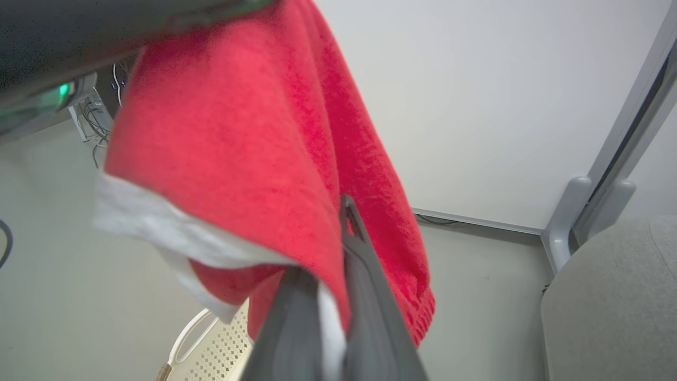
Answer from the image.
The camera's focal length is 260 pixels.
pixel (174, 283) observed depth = 66.6cm
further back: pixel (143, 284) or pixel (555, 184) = Pixel (143, 284)
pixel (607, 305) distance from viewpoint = 27.5cm
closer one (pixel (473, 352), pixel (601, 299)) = Pixel (601, 299)
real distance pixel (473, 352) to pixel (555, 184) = 39.2cm
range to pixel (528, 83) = 46.0cm
